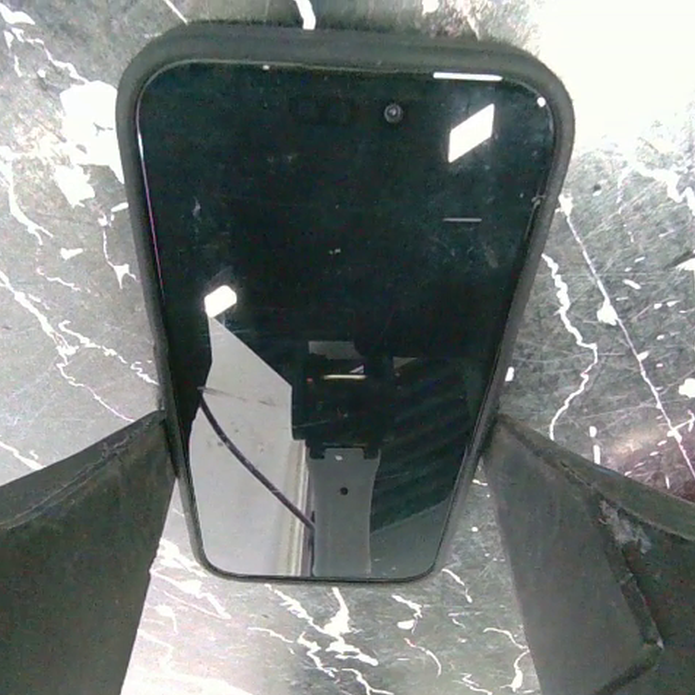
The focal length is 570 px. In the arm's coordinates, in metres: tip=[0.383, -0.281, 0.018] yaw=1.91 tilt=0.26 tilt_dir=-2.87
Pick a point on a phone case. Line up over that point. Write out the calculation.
Phone case: pixel (228, 43)
Going straight down, the gripper lands at: (329, 423)
Gap right in the picture ~ -0.016 m
Gap up in the picture ~ 0.089 m
Picture right, in the arm's axes = (cos(yaw), sin(yaw)) = (cos(1.91), sin(1.91)) = (-0.333, 0.943)
Picture up, in the arm's axes = (-sin(yaw), cos(yaw)) = (-0.943, -0.333)
Move = gap right * picture right + gap up * picture up = -0.016 * (-0.333, 0.943) + 0.089 * (-0.943, -0.333) = (-0.079, -0.045) m
New position = tip + move = (0.383, -0.281) + (-0.079, -0.045) = (0.304, -0.326) m
Distance to move = sqrt((-0.079)**2 + (-0.045)**2) = 0.091 m
Lined up to begin with (within 0.02 m)? 0.091 >= 0.02, so no
